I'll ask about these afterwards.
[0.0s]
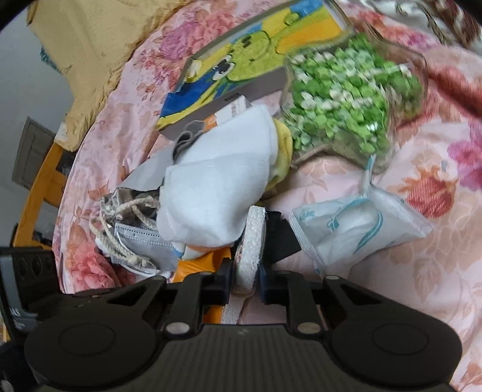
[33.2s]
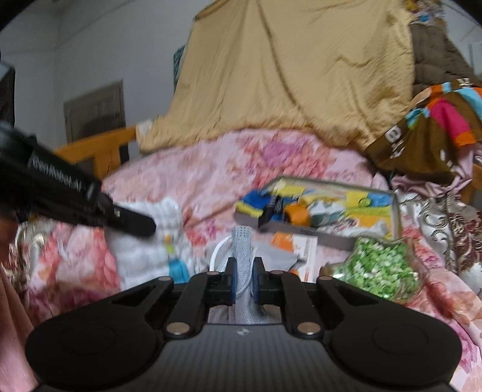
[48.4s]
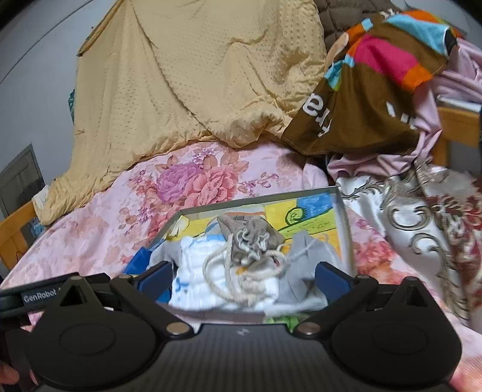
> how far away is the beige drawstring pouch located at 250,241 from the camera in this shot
9.0 in
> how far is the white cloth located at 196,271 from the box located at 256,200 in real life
9.1 in
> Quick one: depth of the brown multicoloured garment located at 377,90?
11.9 in
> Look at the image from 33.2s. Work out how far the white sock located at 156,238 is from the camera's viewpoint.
6.9 in
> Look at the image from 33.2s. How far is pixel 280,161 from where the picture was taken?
28.1 in
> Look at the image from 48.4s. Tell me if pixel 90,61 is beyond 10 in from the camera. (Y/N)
Y
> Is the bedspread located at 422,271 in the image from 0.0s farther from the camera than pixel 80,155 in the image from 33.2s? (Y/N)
N
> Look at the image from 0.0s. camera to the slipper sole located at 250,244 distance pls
5.3 in
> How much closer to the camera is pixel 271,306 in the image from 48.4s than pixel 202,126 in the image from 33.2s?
26.1 in
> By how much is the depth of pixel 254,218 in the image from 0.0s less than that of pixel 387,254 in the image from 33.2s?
5.4 in
